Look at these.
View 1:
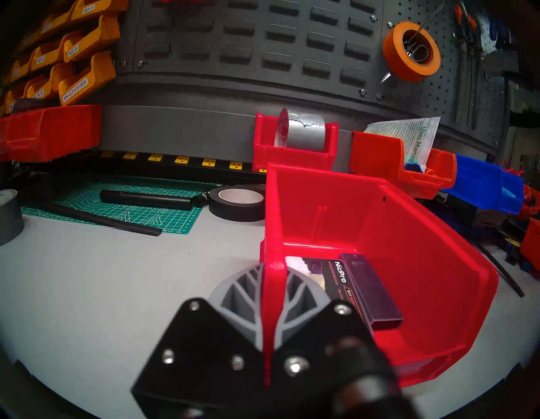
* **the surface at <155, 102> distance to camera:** 356 mm
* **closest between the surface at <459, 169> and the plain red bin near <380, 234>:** the plain red bin near <380, 234>
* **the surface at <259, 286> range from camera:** 97 mm
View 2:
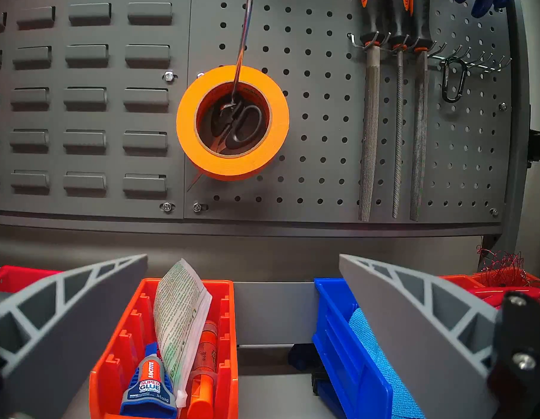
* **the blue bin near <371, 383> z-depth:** 216 mm
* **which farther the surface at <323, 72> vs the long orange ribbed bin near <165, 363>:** the surface at <323, 72>
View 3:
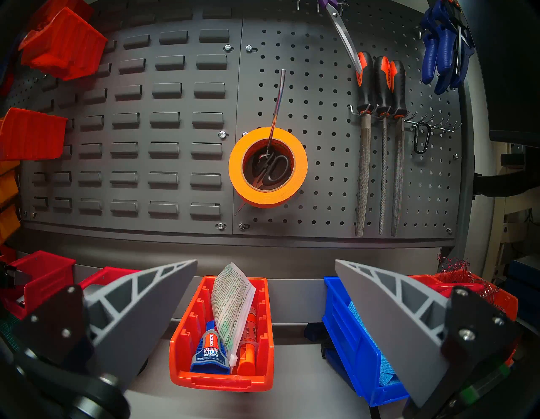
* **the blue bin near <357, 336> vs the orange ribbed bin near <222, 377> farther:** the blue bin
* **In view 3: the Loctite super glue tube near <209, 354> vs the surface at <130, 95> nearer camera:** the Loctite super glue tube near <209, 354>
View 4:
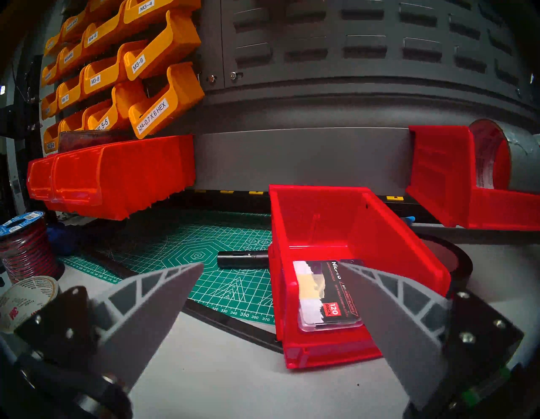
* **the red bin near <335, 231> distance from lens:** 224 mm
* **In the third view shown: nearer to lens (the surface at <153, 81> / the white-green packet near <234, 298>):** the white-green packet near <234, 298>
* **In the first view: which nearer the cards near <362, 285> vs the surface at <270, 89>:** the cards near <362, 285>
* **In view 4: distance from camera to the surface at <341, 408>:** 102 mm
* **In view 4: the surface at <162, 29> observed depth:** 261 mm
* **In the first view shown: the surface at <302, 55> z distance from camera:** 339 mm
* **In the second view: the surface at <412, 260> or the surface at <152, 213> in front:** the surface at <152, 213>
